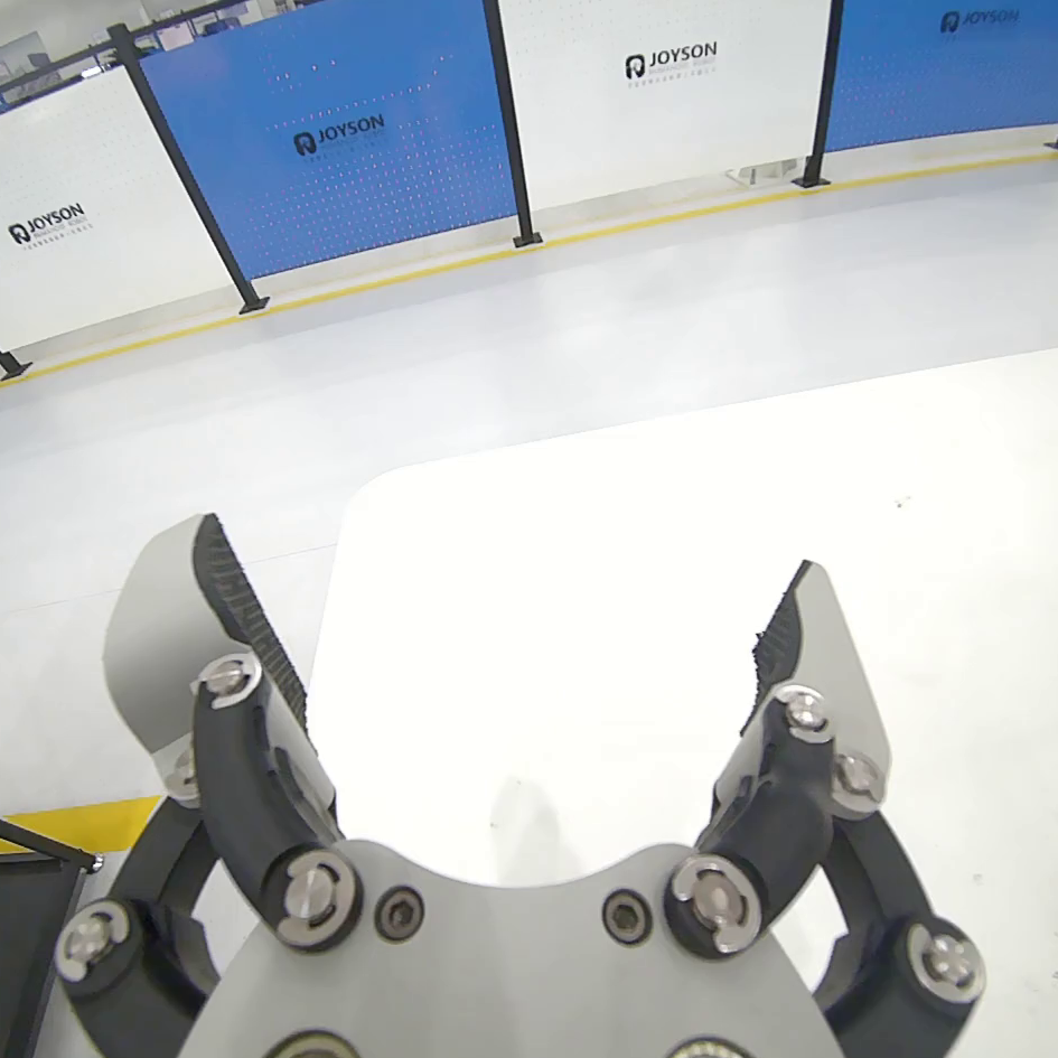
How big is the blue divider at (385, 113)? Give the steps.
True span ≈ 135.5 cm
Edges: (188, 162), (495, 87)
Span in pixels = sqrt((495 - 188)^2 + (162 - 87)^2) = 316 px
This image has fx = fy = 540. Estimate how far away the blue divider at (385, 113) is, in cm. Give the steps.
Distance = focal length * true span / span in pixels = 540 * 135.5 / 316 = 231.6 cm
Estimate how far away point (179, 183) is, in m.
2.236
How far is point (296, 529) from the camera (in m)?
1.521
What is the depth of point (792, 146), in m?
2.437
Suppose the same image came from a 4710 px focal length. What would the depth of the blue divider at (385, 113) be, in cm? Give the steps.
Distance = focal length * true span / span in pixels = 4710 * 135.5 / 316 = 2019.6 cm
